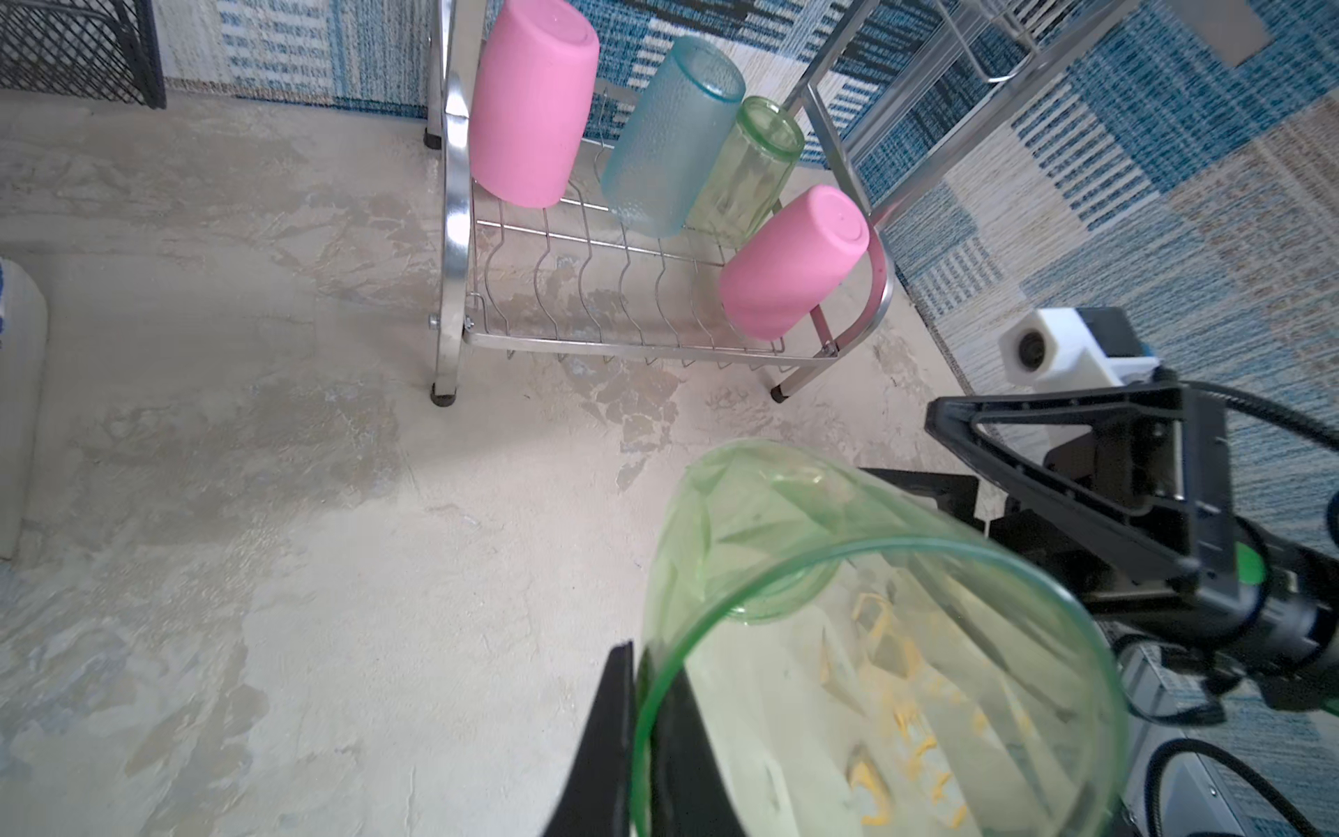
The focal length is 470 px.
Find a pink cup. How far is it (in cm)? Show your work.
Pixel: (806, 248)
Endpoints: (761, 228), (824, 297)
Span in the image = √((824 − 761)² + (297 − 228)²) = 93 px
Real span ≈ 7.0 cm
Depth = focal length × real span ÷ span in the image = 470 × 7.0 ÷ 93 = 35.4 cm
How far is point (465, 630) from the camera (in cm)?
27.3
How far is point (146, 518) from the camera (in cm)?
23.3
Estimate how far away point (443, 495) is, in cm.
29.7
